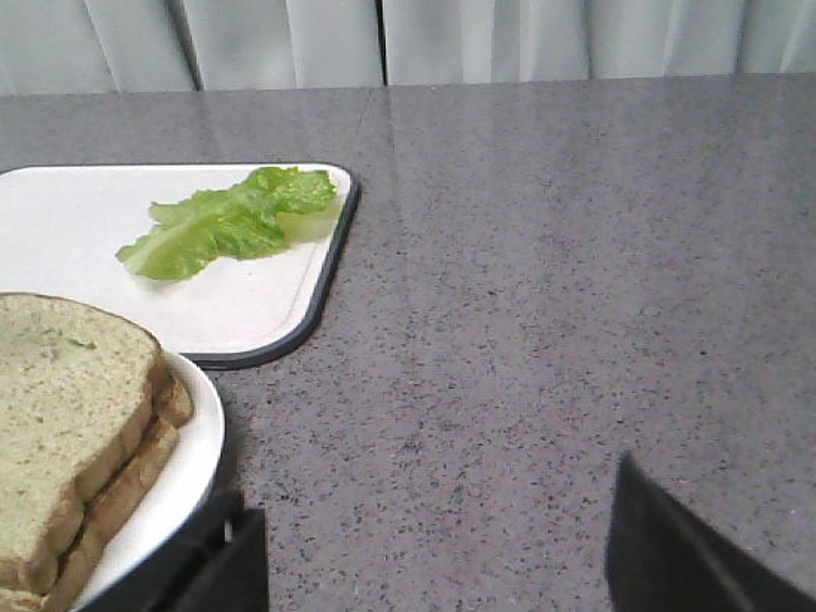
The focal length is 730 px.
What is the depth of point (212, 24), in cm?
71.7
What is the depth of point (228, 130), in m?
0.676
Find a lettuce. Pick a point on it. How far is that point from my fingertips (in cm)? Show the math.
Where the fingertips would meet: pixel (437, 538), depth ≈ 11.7 cm
Lettuce: pixel (200, 228), depth ≈ 49.4 cm
Forward = object depth - fingertip depth = 49.4 - 11.7 = 37.7 cm
Right of the fingertips ≈ -14.9 cm
Down from the fingertips ≈ -10.5 cm
Total distance = √(forward² + right² + down²) = √(37.7² + (-14.9)² + (-10.5)²) = 41.9 cm
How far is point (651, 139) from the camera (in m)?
0.606
